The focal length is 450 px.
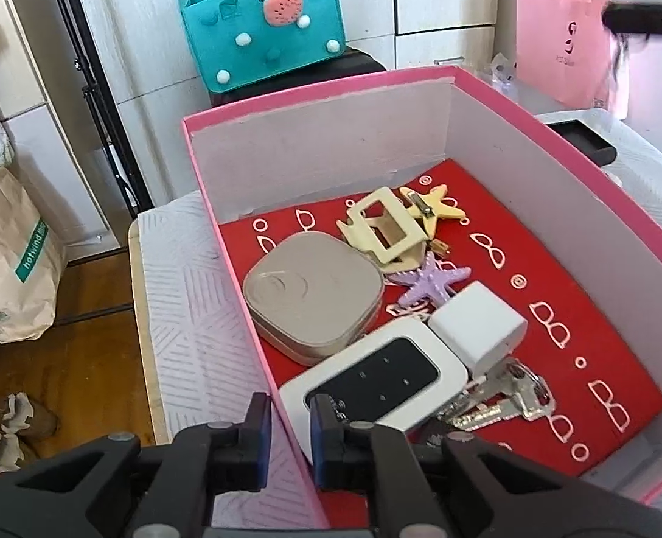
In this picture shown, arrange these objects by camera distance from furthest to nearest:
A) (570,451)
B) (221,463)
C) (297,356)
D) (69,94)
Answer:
(69,94)
(297,356)
(570,451)
(221,463)

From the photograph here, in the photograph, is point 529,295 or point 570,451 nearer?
point 570,451

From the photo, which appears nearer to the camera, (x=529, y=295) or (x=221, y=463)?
(x=221, y=463)

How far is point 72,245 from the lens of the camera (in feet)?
3.902

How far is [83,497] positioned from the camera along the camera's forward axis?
59 mm

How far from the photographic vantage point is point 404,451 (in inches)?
3.46

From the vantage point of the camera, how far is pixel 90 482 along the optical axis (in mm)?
64

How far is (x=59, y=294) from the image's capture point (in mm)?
1186

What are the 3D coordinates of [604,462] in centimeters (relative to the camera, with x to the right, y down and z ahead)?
(15.7, 10.3, 20.4)

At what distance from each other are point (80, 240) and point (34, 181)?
242 millimetres

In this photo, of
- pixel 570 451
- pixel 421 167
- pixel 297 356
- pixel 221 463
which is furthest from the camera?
pixel 421 167

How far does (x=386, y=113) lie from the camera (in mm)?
313

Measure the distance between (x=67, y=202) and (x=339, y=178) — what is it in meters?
1.071

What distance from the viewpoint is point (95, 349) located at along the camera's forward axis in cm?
107.5

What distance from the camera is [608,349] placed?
0.748 ft

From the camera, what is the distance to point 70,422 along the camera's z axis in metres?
0.929

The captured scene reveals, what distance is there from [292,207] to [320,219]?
0.023 m

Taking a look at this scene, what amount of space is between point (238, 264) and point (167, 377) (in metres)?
0.086

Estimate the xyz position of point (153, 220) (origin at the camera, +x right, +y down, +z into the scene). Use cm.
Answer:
(-14.8, -4.2, 36.0)

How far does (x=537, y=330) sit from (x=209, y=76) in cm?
74.6

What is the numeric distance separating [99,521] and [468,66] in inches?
55.03

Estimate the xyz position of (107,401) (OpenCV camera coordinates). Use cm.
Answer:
(-53.7, 31.8, 96.7)
